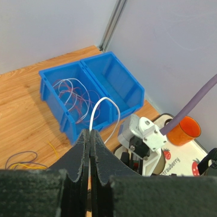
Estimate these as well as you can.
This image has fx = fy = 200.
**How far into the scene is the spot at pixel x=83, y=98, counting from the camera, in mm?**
714 mm

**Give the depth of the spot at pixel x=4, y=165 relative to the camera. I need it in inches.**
20.2 in

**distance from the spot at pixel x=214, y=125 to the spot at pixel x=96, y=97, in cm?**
45.1 cm

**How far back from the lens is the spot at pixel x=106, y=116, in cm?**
64.6 cm

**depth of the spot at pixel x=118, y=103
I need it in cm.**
77.9 cm

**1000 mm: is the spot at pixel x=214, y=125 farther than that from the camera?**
no

